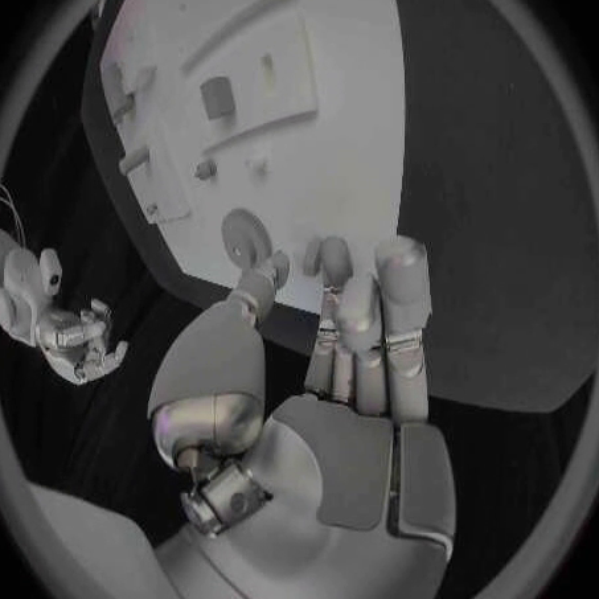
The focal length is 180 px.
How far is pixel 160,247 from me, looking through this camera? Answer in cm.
The depth is 33.9cm.
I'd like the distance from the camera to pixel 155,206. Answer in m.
It's about 0.197m away.
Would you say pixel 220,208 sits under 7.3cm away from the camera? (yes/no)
No
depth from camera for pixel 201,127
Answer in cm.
Approximately 11.1cm.
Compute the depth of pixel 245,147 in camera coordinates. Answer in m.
0.118m, roughly.
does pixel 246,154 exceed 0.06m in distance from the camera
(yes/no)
Yes
